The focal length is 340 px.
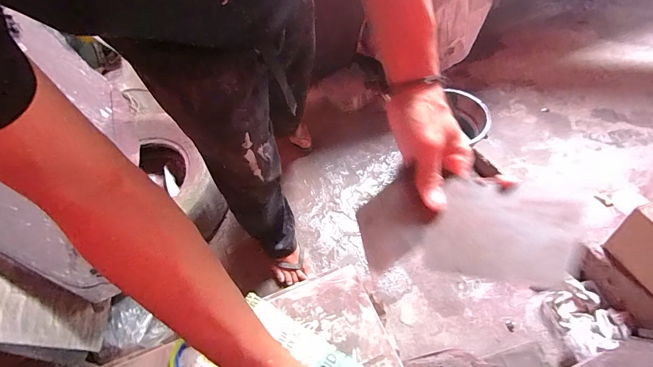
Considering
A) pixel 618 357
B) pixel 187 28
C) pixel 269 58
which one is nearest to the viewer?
pixel 187 28

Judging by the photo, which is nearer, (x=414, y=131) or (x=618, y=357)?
(x=414, y=131)

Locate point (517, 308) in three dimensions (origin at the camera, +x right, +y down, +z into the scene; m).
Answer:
(0.528, 0.344, 0.932)

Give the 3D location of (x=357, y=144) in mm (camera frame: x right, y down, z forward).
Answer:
(127, -160, 1384)

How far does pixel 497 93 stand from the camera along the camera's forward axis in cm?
144.5

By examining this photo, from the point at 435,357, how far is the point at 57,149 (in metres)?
0.856

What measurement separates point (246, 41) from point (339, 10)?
89.5 cm

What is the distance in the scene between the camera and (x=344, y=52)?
1254mm

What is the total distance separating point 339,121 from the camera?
1.464 metres

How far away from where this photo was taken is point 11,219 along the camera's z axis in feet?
2.275

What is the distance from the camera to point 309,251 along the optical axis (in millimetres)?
1080

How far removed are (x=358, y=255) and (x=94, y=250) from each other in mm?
865

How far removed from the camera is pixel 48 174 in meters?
0.238

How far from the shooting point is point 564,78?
4.941 feet

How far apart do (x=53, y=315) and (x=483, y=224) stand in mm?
864

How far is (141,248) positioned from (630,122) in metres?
1.606

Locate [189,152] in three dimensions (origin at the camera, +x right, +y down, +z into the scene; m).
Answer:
(-0.484, -0.108, 1.196)

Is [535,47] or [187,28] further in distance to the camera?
[535,47]

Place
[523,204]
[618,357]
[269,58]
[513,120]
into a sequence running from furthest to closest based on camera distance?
[513,120]
[618,357]
[269,58]
[523,204]

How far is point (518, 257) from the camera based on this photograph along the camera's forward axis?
10.95 inches

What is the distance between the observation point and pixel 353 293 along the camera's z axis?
0.632 meters

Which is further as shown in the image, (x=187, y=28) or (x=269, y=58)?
(x=269, y=58)

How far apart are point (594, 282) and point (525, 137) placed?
0.564 meters
